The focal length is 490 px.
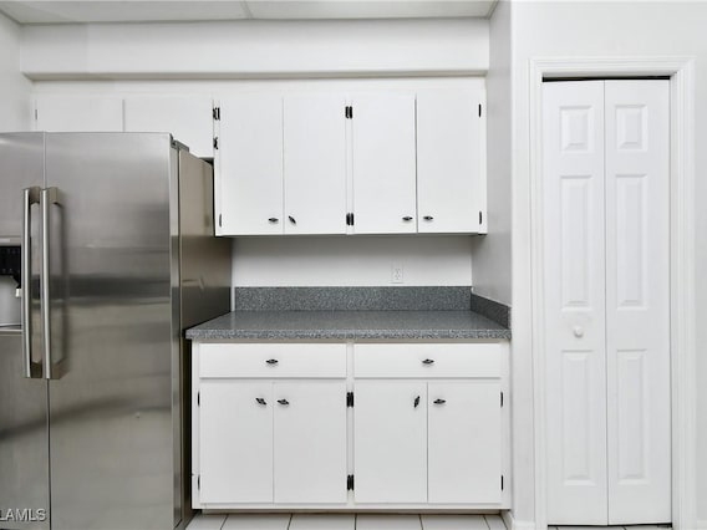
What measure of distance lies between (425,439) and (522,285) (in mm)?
801

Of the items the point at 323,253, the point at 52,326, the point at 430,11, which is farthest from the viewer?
the point at 323,253

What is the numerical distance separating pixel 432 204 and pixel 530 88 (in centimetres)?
73

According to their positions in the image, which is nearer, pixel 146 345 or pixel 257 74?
pixel 146 345

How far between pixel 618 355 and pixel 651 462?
49 cm

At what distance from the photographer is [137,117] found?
262cm

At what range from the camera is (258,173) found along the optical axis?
8.50 feet

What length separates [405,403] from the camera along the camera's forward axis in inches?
85.5

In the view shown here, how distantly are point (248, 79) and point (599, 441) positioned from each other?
2.47 meters

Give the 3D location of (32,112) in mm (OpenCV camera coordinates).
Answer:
(-1714, -816, 2637)

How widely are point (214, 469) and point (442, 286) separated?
1546mm

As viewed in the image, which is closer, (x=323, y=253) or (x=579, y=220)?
(x=579, y=220)

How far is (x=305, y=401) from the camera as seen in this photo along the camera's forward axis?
7.17 ft

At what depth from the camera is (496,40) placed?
236cm

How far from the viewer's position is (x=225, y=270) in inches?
110

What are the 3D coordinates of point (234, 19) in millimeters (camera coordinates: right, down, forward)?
(-607, -1257, 2510)

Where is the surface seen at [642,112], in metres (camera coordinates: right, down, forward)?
(1.26, -0.66, 2.12)

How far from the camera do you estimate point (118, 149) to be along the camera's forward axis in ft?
6.67

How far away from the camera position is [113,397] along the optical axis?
2042mm

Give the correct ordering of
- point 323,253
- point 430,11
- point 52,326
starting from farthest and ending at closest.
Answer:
point 323,253, point 430,11, point 52,326

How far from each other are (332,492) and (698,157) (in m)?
2.17

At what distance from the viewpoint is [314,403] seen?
7.18ft

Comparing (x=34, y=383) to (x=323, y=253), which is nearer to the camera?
(x=34, y=383)
